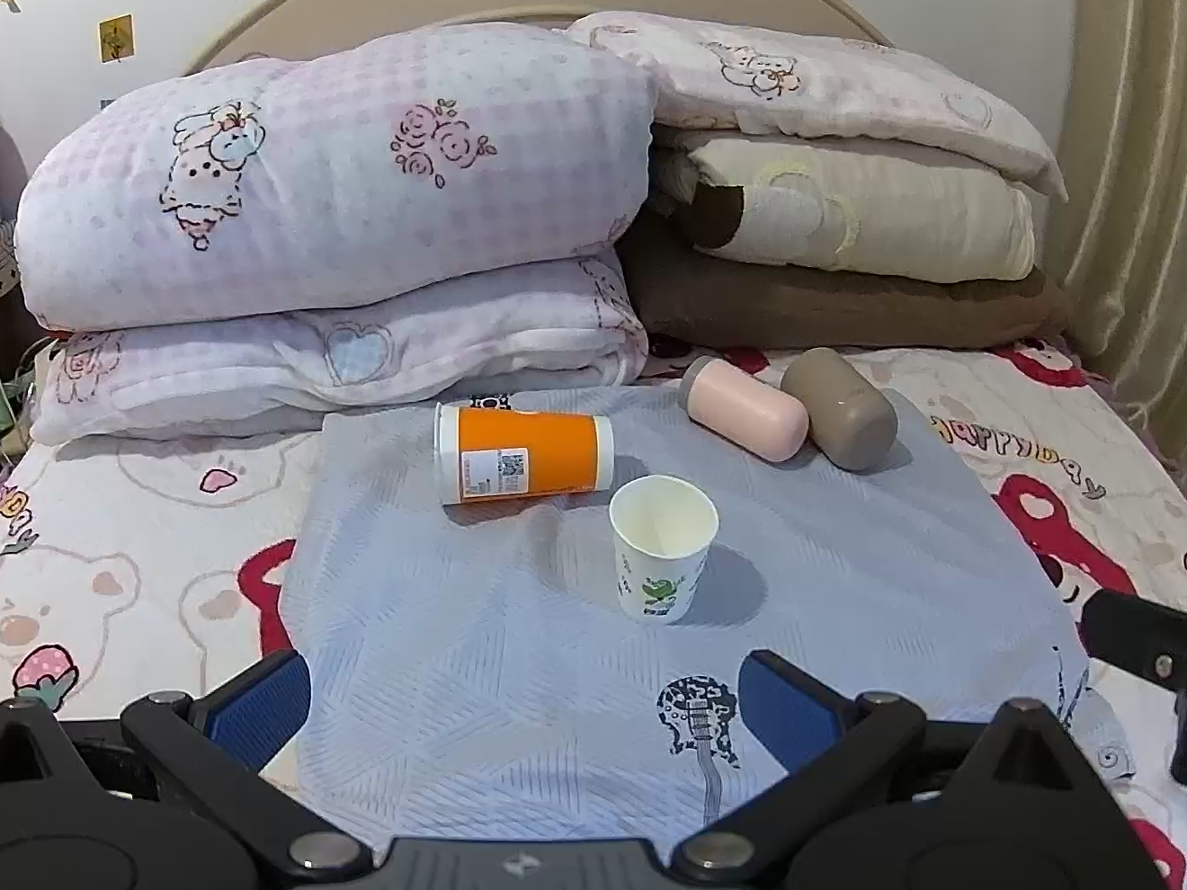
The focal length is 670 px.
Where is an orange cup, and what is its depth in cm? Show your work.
Position in the image: (491, 453)
Opposite edges: (435, 454), (613, 454)
Apparent size = 613 - 435 = 178 px
Real size ~ 13.1 cm
Distance from the camera = focal length * real size / apparent size = 670 * 13.1 / 178 = 49.3 cm
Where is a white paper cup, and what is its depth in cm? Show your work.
Position in the image: (666, 522)
Opposite edges: (663, 475), (663, 621)
Apparent size = 621 - 475 = 146 px
Real size ~ 9.4 cm
Distance from the camera = focal length * real size / apparent size = 670 * 9.4 / 146 = 43.1 cm
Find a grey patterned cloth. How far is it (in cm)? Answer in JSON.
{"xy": [486, 684], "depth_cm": 39.9}
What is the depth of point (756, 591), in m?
0.446
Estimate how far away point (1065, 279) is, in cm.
94.8
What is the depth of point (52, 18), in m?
0.765
